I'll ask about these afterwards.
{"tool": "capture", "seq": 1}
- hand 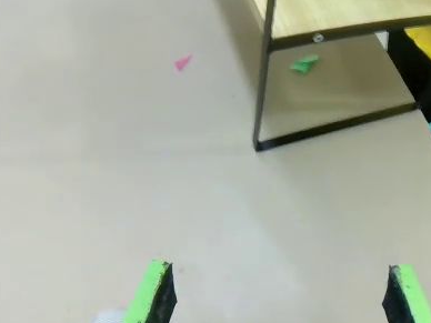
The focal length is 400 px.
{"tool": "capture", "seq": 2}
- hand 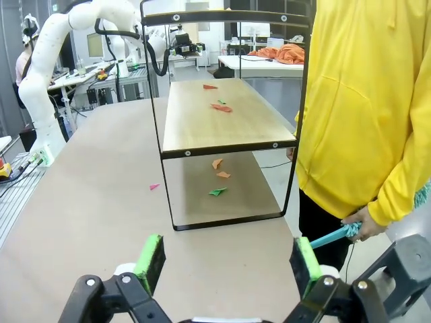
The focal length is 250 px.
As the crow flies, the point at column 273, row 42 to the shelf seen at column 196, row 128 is 208 centimetres.
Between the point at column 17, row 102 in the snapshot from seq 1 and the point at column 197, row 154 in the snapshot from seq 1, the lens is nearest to the point at column 197, row 154 in the snapshot from seq 1.
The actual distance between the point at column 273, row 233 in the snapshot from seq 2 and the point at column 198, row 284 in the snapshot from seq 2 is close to 15 centimetres.
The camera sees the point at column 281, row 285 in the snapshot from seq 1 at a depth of 34 centimetres.
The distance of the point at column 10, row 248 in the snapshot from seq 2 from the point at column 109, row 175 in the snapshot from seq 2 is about 34 centimetres.
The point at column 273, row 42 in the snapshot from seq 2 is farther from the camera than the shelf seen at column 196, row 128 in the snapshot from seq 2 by 165 centimetres.
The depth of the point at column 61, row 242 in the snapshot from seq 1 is 39 centimetres.
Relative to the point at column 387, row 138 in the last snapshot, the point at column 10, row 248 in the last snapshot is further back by 7 centimetres.
